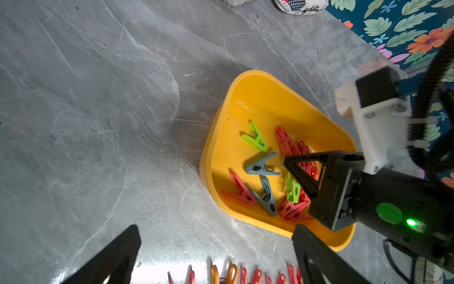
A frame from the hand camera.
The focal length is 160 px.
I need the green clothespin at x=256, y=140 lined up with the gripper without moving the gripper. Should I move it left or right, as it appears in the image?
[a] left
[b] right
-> a
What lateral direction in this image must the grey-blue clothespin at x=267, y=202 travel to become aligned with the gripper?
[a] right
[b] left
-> b
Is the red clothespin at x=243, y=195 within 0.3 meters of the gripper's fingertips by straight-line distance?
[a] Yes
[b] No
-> a
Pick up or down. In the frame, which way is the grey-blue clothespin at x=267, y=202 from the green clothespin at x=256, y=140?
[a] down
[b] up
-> a
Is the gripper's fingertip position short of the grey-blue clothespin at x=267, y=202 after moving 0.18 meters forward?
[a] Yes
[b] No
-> b
